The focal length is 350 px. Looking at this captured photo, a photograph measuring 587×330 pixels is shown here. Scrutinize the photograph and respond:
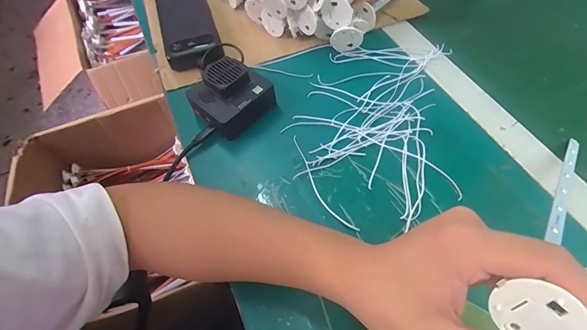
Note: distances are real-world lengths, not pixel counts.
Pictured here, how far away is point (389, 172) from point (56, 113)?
1.79 m

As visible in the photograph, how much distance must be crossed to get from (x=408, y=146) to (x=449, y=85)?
10.5 centimetres

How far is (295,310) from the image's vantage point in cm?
28.8

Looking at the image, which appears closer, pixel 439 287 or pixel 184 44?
pixel 439 287

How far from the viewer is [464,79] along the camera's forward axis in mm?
409

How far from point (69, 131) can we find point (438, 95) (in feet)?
3.44

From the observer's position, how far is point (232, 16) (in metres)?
0.53

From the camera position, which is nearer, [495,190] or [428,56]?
[495,190]

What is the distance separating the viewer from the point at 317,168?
35.7 centimetres

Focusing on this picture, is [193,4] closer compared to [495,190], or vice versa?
[495,190]

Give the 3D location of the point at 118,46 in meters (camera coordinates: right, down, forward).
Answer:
(-0.671, -0.455, 1.324)

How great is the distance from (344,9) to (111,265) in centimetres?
35.5

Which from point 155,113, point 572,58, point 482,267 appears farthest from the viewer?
point 155,113

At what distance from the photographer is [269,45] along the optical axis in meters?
0.48

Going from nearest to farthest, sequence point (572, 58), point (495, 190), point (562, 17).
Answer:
point (495, 190) < point (572, 58) < point (562, 17)

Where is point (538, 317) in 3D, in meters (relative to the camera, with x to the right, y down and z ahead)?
(0.112, 0.070, 0.158)

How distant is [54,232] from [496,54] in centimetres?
51.2

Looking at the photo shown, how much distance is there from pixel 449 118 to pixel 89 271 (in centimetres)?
36.9

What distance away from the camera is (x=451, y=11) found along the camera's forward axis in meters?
0.50

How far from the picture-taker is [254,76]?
0.39 metres

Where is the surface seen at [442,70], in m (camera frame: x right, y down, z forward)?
(0.181, -0.114, 0.418)

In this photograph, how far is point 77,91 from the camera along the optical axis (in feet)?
5.75

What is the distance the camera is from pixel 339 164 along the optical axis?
1.181 feet
